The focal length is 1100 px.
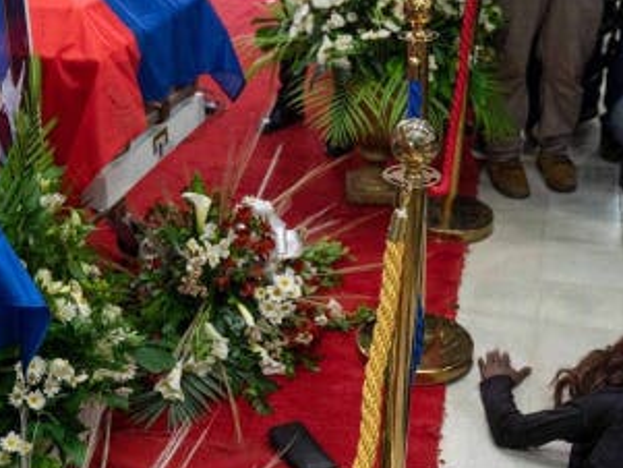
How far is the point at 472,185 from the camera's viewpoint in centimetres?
495

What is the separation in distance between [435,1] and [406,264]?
7.44ft

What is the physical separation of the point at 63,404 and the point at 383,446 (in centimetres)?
77

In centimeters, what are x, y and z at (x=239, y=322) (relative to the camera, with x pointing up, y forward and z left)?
(-27, 338, 22)

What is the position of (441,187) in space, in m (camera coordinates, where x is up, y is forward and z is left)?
(0.14, 3.31, -0.39)

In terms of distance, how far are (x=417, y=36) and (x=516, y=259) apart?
5.27ft

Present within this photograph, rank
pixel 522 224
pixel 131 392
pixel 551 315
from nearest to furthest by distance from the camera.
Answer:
pixel 131 392 < pixel 551 315 < pixel 522 224

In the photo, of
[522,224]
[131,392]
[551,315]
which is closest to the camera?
[131,392]

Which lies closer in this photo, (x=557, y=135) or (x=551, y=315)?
(x=551, y=315)

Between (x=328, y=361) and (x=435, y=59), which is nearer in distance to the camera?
(x=328, y=361)

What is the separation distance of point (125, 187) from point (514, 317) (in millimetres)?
1416

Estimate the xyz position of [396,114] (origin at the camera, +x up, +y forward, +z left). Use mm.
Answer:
(455, 4212, -323)

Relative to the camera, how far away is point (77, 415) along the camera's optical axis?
2740 millimetres

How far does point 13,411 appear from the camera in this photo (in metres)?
2.47

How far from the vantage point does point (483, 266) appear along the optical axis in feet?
13.8

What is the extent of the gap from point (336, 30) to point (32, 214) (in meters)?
2.02

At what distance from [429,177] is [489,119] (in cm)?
235

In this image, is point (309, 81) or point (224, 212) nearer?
point (224, 212)

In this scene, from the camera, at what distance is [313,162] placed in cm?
511

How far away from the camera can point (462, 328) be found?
3.70 metres

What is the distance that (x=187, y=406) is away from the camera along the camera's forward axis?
318 cm

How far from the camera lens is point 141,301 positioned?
344cm

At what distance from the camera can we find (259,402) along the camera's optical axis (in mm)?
3261
